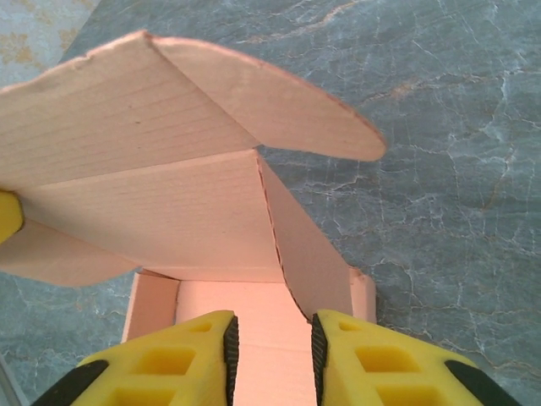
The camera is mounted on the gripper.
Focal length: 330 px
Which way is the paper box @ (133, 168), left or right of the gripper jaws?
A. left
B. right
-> A. left
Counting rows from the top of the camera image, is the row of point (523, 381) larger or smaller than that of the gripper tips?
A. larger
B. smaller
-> A. larger
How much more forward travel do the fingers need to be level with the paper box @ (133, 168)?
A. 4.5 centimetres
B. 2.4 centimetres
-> B. 2.4 centimetres
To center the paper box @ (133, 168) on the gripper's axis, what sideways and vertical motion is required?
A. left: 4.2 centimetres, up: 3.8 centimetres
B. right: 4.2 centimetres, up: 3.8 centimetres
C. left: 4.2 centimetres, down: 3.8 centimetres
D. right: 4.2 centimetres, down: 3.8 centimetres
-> A. left: 4.2 centimetres, up: 3.8 centimetres
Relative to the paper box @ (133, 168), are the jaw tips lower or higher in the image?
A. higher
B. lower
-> B. lower
